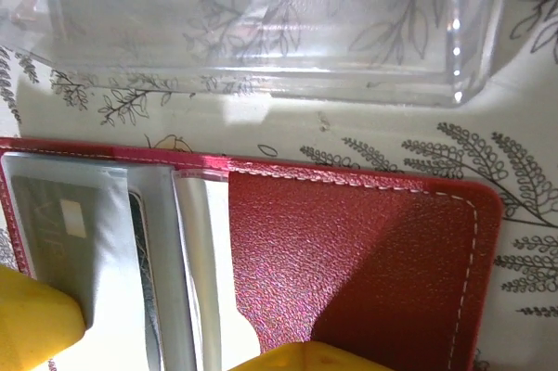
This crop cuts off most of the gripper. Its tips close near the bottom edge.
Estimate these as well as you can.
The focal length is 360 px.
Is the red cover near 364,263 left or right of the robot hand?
right
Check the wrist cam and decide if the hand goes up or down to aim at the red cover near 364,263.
up
